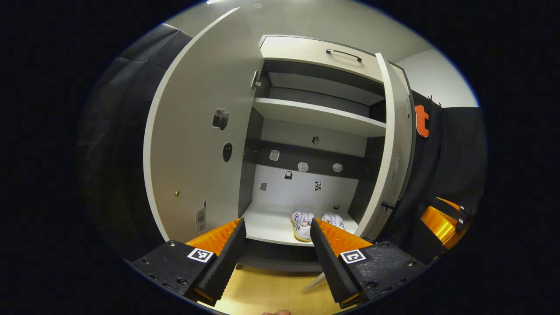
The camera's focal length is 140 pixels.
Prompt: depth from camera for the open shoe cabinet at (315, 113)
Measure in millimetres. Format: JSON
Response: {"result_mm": 394}

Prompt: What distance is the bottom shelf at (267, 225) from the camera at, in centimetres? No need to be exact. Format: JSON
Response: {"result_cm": 44}

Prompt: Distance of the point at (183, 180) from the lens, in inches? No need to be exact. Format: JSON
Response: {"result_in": 5}

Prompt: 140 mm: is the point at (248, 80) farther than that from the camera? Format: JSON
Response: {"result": true}

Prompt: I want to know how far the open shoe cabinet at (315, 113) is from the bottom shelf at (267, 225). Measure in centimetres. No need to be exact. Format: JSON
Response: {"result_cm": 45}

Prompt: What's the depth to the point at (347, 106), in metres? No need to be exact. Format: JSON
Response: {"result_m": 0.57}

